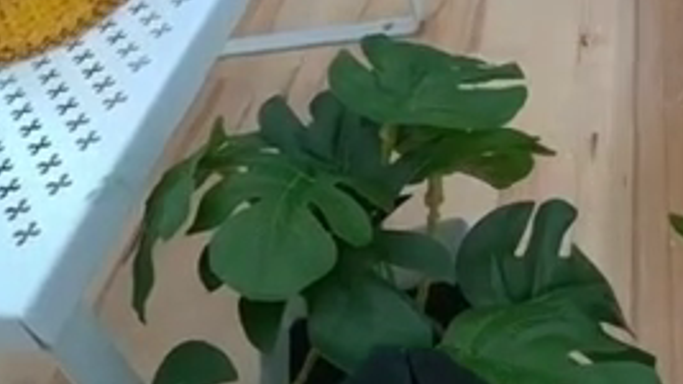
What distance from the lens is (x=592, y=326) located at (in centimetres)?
18.6

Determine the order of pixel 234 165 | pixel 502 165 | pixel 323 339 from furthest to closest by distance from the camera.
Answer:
pixel 502 165, pixel 234 165, pixel 323 339

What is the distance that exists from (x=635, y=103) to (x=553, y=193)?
0.06 metres

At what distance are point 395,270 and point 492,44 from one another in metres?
0.27

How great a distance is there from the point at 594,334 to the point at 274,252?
73mm

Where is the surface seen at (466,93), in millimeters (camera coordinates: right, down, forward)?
(30, -23, 201)

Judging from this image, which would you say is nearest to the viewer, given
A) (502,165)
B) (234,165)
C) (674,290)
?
(234,165)

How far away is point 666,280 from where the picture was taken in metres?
0.30

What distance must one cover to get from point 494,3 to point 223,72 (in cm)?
16.2

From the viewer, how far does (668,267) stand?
30.5cm

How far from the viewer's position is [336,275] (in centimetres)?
18.2

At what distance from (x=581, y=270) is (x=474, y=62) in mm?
61

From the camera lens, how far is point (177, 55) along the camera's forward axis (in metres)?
0.23

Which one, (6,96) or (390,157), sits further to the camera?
(6,96)

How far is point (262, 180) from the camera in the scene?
19.4 cm

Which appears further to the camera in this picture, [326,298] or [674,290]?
[674,290]

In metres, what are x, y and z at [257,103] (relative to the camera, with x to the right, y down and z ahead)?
(-0.047, -0.049, 0.467)

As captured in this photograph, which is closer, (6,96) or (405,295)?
(405,295)

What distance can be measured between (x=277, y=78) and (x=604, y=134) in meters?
0.19

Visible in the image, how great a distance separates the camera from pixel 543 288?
0.21m

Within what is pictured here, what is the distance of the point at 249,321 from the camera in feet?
0.57

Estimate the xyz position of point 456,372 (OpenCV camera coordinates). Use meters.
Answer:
(0.013, 0.021, 0.095)

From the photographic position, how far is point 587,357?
6.77 inches
